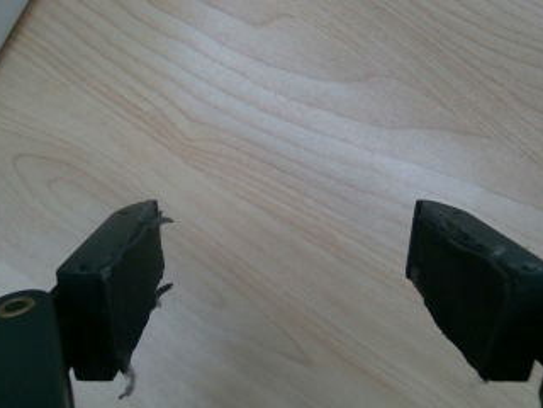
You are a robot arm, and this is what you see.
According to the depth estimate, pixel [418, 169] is 6.9 inches from the camera.
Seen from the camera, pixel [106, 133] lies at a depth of 6.9 inches.
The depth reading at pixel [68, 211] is 6.9 inches.
